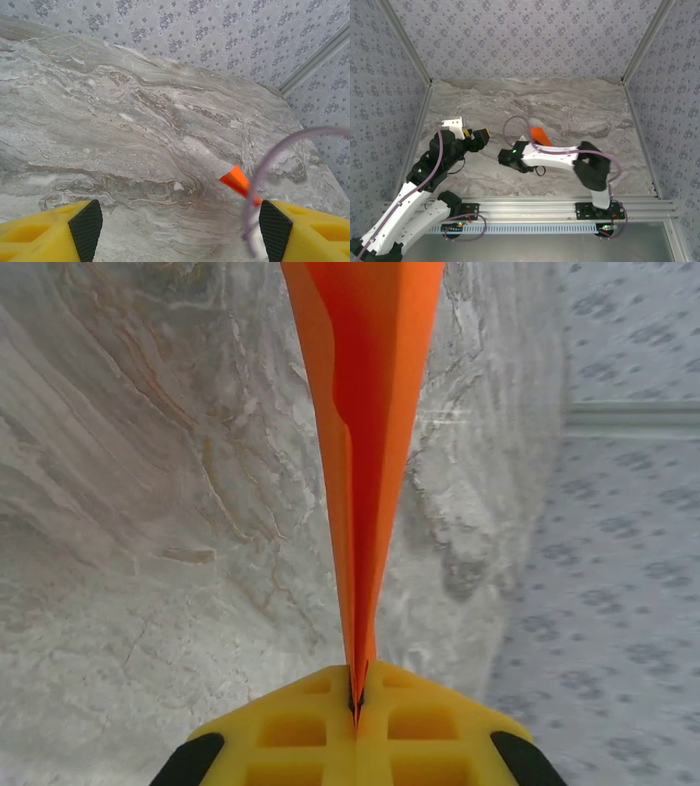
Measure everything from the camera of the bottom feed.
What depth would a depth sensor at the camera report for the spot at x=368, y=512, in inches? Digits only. 3.0
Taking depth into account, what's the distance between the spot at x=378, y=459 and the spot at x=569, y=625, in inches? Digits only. 23.7
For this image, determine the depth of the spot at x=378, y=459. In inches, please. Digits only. 3.0
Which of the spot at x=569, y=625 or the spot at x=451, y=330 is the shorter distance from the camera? spot at x=451, y=330
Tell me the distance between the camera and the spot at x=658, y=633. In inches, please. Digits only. 20.8
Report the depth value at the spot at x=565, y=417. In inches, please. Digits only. 25.5
